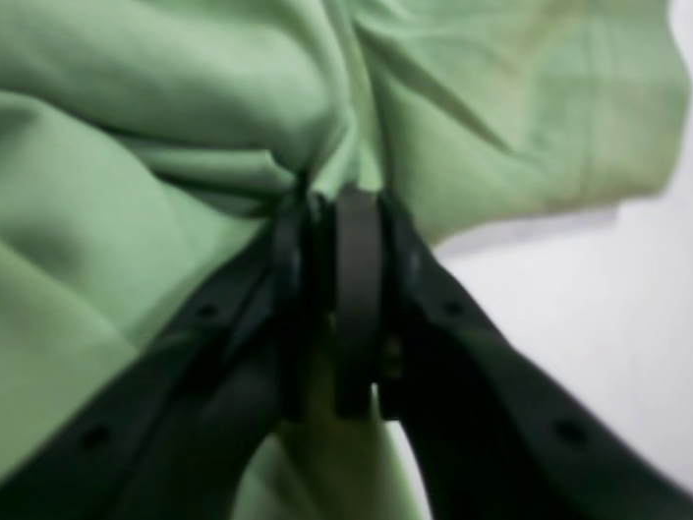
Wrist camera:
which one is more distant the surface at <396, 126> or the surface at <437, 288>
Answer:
the surface at <396, 126>
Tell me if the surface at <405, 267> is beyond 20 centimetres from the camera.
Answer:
no
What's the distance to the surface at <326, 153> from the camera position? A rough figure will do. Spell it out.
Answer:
twelve centimetres
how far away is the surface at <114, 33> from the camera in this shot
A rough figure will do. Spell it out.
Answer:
ten centimetres
